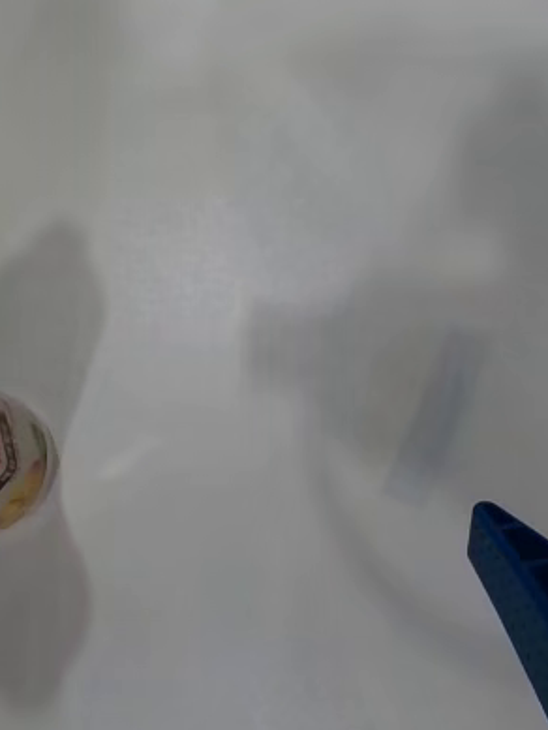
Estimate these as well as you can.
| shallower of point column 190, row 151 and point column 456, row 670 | Point column 456, row 670. |
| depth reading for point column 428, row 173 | 362 millimetres. |
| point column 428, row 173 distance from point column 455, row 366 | 97 millimetres. |
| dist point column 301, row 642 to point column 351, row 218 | 195 millimetres. |
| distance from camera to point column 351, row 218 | 362 millimetres. |
